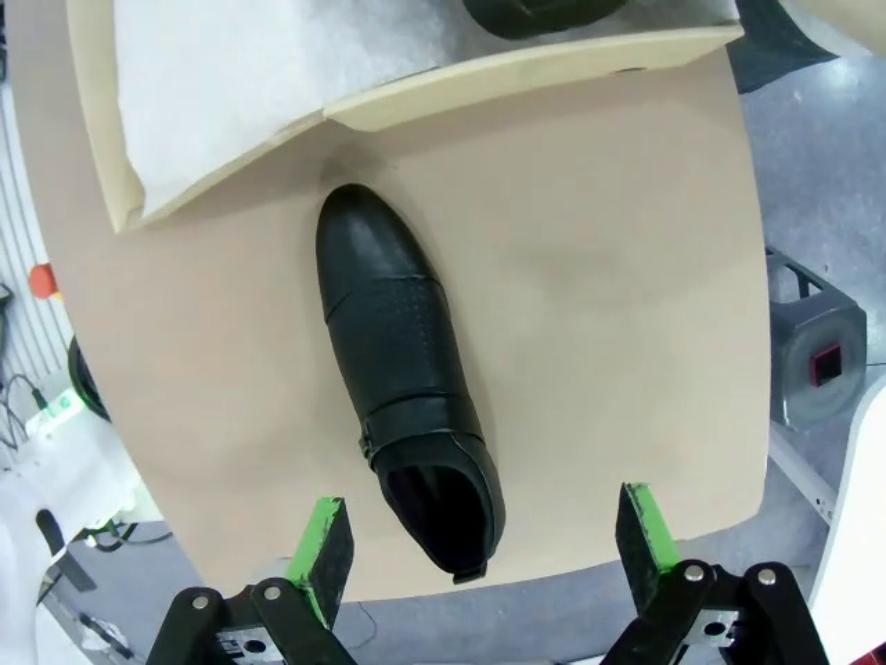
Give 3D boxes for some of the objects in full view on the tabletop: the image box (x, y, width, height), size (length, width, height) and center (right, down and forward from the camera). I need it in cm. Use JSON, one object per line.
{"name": "black leather shoe", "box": [316, 184, 189, 399], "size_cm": [25.4, 7.6, 10.3], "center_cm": [-2.3, 3.2, 32.0]}

